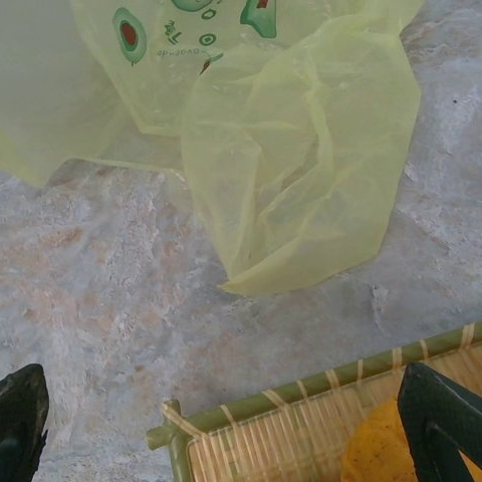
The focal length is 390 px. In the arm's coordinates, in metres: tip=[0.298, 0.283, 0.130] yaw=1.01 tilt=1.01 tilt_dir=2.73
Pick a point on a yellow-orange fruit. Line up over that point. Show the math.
Yellow-orange fruit: at (388, 446)
Where the gripper would land: (276, 427)
Offset right in the picture ≈ 0.044 m
Offset up in the picture ≈ -0.010 m
Picture right, in the arm's axes = (cos(yaw), sin(yaw)) = (cos(1.01), sin(1.01)) = (0.532, 0.847)
Picture up, in the arm's axes = (-sin(yaw), cos(yaw)) = (-0.847, 0.532)
Move = offset right × picture right + offset up × picture up = 0.044 × (0.532, 0.847) + (-0.010) × (-0.847, 0.532) = (0.032, 0.032) m
New position = tip + move = (0.298, 0.283) + (0.032, 0.032) = (0.330, 0.315) m
Length of the move = √(0.032² + 0.032²) = 0.045 m
Lined up already (within 0.02 m)? 0.045 ≥ 0.02, so no
